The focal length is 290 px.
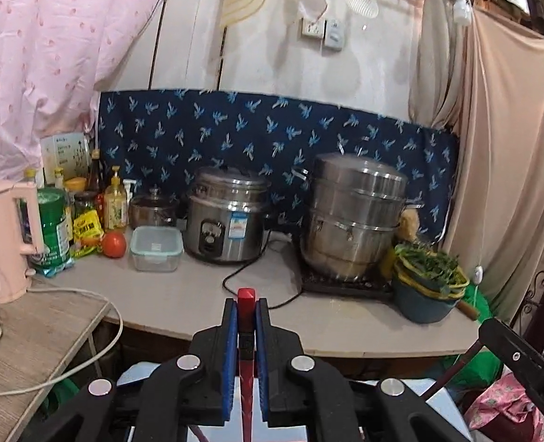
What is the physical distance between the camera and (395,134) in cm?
100.9

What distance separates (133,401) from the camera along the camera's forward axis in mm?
61

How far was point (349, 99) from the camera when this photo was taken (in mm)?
1078

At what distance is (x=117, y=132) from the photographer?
0.986m

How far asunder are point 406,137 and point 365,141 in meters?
0.180

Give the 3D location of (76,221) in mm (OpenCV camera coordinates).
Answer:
(-608, -3, 759)

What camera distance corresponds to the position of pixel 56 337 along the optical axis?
1.249 feet

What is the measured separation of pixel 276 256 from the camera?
970 millimetres

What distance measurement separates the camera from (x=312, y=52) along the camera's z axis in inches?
39.98

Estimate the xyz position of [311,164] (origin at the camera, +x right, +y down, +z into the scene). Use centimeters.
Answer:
(14.5, -20.4, 103.7)

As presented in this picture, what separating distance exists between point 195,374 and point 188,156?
1.039 m

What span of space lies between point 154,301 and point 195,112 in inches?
26.73

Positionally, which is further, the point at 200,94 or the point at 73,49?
the point at 200,94

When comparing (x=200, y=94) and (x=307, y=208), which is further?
(x=200, y=94)

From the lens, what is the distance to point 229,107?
0.962 metres

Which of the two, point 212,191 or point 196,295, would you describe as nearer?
point 196,295

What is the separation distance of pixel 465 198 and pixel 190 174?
42.28 inches
